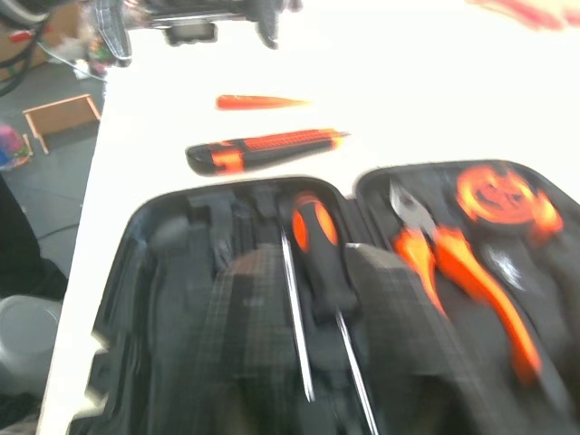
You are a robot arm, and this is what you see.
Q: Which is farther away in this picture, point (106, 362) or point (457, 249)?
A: Point (457, 249) is more distant.
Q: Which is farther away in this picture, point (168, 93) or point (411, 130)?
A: Point (168, 93) is more distant.
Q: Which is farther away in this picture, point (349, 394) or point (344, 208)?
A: Point (344, 208) is more distant.
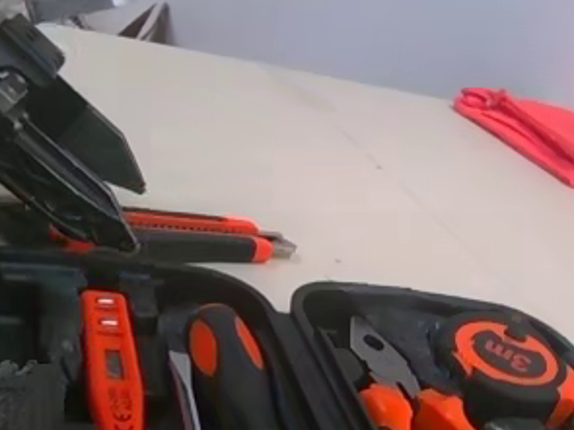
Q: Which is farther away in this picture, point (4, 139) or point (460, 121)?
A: Point (460, 121) is more distant.
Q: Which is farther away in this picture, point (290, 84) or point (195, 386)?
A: Point (290, 84) is more distant.
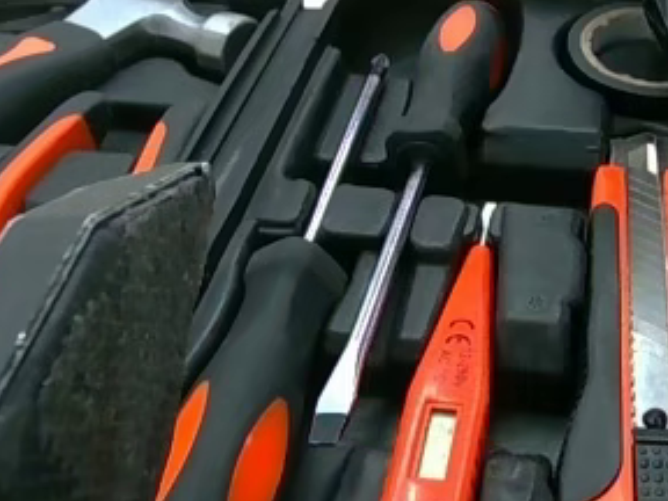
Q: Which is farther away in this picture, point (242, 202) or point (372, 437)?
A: Point (242, 202) is more distant.
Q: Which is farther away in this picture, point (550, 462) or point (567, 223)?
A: Point (567, 223) is more distant.
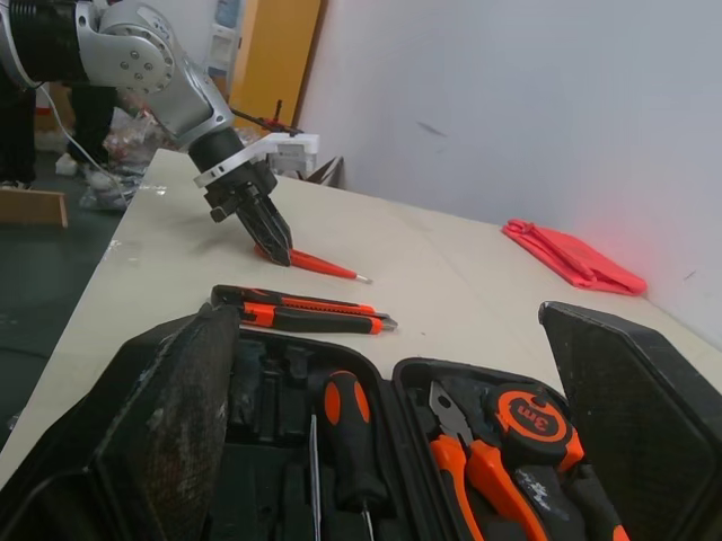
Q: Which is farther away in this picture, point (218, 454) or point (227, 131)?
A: Point (227, 131) is more distant.
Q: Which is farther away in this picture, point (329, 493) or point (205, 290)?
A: Point (205, 290) is more distant.
